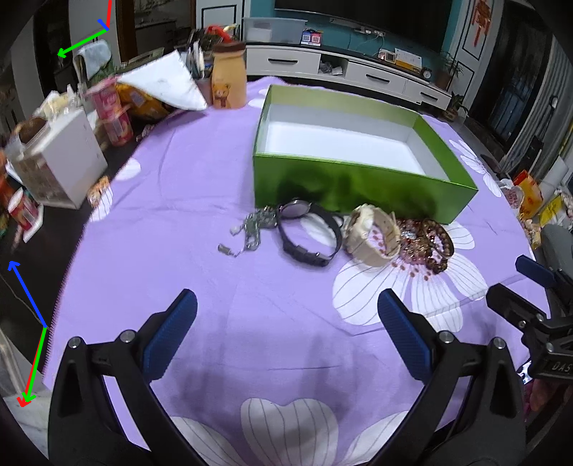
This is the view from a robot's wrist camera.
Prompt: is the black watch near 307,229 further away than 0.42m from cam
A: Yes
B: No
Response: B

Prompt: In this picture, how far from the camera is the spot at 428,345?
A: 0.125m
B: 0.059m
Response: B

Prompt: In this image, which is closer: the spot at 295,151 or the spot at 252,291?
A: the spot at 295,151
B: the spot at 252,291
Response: B

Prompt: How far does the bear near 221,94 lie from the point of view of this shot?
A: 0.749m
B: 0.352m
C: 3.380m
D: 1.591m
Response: B

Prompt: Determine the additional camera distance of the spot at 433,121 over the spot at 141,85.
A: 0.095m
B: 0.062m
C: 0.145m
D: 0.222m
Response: D

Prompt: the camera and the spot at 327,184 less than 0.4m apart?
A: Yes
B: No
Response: A

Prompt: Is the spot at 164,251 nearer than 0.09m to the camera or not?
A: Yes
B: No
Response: B

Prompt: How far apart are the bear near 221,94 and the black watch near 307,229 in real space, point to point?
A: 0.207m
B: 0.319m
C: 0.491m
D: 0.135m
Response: B

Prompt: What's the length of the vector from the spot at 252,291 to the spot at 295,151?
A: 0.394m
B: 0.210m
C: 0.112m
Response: B

